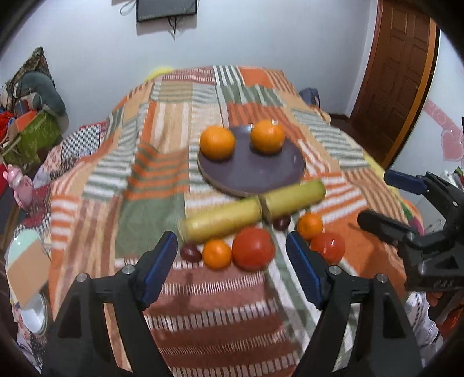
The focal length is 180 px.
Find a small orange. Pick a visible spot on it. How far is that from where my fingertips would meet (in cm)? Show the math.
Where the fingertips would meet: at (232, 233), depth ≈ 13.1 cm
Small orange: at (216, 139), depth ≈ 29.0 cm
Ahead = object depth - fingertip depth = 29.0 - 13.1 = 15.9 cm
Right of the fingertips ≈ -2.6 cm
Down from the fingertips ≈ -11.5 cm
Straight-line distance = √(ahead² + right² + down²) = √(15.9² + (-2.6)² + (-11.5)²) = 19.8 cm
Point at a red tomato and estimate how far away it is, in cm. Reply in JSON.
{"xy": [329, 244], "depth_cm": 17.9}
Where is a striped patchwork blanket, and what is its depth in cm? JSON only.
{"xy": [119, 182], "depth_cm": 24.4}
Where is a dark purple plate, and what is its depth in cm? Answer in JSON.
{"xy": [248, 173], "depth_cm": 30.1}
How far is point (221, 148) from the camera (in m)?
0.292
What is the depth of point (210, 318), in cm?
14.2
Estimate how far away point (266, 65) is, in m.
1.208
